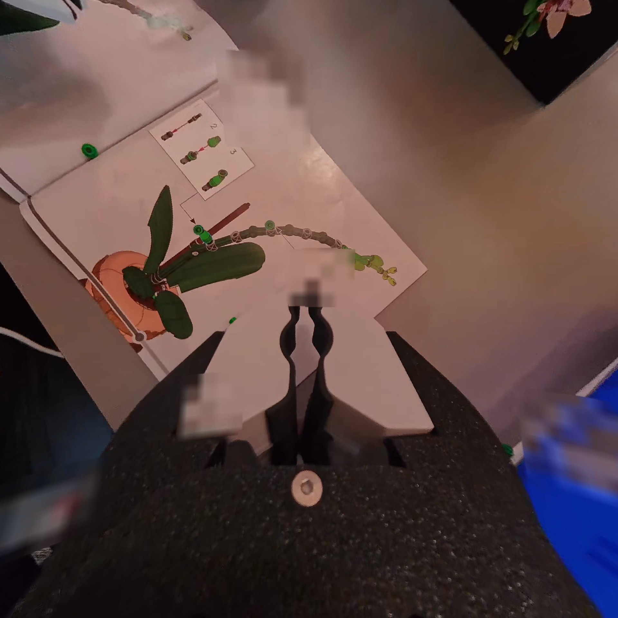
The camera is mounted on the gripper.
- Check: the spot at pixel (x=254, y=30) nearer than 30 centimeters to camera? Reply YES or NO.
= YES
- What is the distance between the camera and the spot at pixel (x=530, y=259)? Use centimeters.
= 18.4
- The spot at pixel (x=617, y=578) vs the spot at pixel (x=611, y=234), which is nearer the lens?
= spot at pixel (x=617, y=578)
- Is the gap between the camera and the spot at pixel (x=253, y=541) smaller than 2.2 centimeters? Reply YES or NO.
= NO
- What's the distance to the spot at pixel (x=590, y=354) from the camera position? Use centimeters.
= 17.7
- How far off is the spot at pixel (x=557, y=297) from whoever took this picture? Use centimeters.
= 18.2
- Now find how far the spot at pixel (x=557, y=297) is from the spot at pixel (x=253, y=541). Use centimeters.
= 23.4
